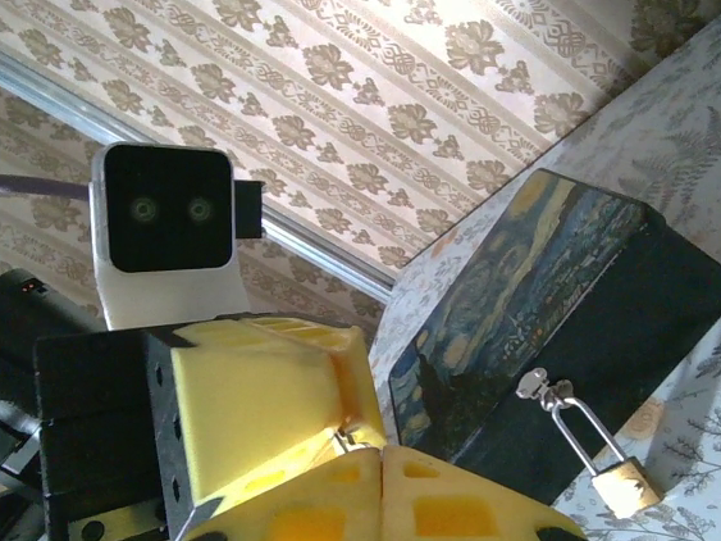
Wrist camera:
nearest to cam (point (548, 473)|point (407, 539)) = point (407, 539)
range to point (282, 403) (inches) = 4.1
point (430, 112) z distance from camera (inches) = 26.5
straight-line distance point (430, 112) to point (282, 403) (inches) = 24.8
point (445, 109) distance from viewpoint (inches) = 26.1
